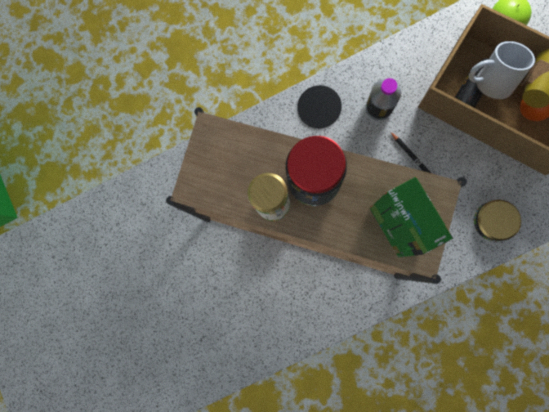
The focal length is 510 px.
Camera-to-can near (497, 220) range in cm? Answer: 106.0 cm.
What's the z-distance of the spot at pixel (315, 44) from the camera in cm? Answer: 197.6 cm.
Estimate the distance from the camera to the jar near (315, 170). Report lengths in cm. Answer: 67.2 cm.
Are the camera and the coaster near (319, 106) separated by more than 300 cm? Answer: No.
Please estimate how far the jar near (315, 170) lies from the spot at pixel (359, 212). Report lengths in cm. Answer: 15.4 cm.
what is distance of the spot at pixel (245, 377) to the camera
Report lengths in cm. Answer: 108.5 cm.
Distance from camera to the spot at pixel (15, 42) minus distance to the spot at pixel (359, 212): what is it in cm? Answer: 126.4 cm.
